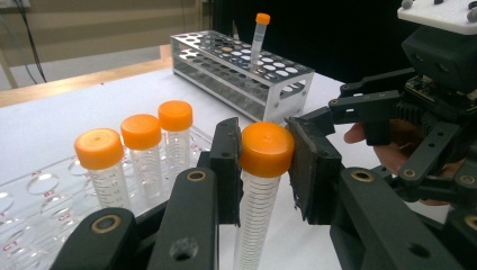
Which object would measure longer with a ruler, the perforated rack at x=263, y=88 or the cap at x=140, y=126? The perforated rack.
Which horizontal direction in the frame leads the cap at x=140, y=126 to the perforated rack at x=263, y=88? Right.
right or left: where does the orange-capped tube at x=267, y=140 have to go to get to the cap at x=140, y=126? Left.
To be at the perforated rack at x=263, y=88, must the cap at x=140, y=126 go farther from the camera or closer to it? Farther.
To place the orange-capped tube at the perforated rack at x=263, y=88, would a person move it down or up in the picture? Up.
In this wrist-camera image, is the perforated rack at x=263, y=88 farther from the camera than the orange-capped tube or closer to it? Farther.
